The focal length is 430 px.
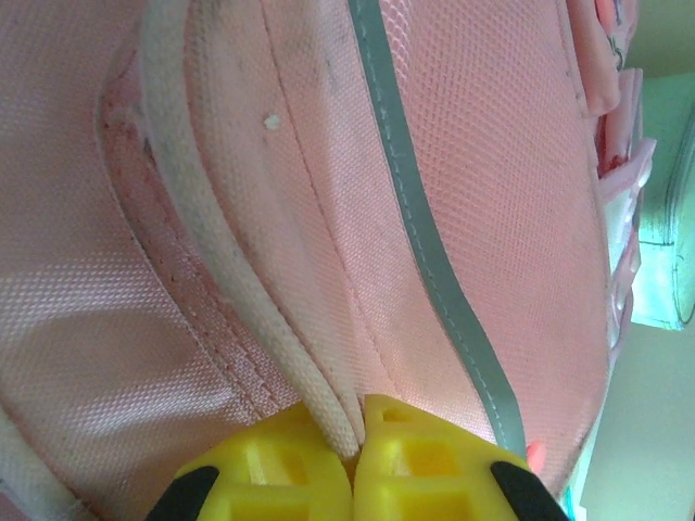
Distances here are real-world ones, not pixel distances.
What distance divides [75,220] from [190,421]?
4.4cm

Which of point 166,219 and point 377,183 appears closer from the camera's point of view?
point 166,219

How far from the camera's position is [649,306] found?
0.51 meters

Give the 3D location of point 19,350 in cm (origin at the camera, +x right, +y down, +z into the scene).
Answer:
(-5.5, 1.5, 7.0)

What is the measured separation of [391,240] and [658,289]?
50.2 cm

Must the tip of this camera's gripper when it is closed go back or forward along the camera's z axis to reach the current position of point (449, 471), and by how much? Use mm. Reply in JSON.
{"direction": "back", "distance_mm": 26}

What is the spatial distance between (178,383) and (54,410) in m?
0.02

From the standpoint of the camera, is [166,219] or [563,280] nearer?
[166,219]

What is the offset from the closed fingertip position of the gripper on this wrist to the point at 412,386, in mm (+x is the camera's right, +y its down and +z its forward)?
(15, 0, 20)

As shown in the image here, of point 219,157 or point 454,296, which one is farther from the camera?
point 454,296

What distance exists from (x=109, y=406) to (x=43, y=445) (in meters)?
0.01

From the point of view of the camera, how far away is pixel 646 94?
1.562 ft

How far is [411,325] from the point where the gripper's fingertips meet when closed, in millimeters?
30

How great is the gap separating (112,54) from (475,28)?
0.285 feet

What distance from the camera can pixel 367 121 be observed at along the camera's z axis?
0.316 feet

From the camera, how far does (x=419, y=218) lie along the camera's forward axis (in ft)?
0.37

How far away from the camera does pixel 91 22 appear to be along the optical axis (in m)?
0.07

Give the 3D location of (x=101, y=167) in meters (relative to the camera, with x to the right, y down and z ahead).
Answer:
(-0.042, -0.015, 0.072)

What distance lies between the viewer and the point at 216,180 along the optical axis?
0.06m

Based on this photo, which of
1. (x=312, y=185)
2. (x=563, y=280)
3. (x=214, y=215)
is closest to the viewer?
(x=214, y=215)

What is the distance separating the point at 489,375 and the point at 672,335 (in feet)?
2.47

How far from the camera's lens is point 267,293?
68 mm

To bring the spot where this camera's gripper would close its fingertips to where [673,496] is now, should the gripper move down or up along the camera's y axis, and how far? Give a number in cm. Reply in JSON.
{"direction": "down", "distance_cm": 32.3}

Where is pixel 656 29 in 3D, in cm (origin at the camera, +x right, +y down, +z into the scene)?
(35.3, -26.2, 48.5)

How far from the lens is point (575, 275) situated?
0.546ft

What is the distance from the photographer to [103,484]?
0.258ft

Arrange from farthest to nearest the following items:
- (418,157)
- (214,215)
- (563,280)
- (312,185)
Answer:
(563,280)
(418,157)
(312,185)
(214,215)
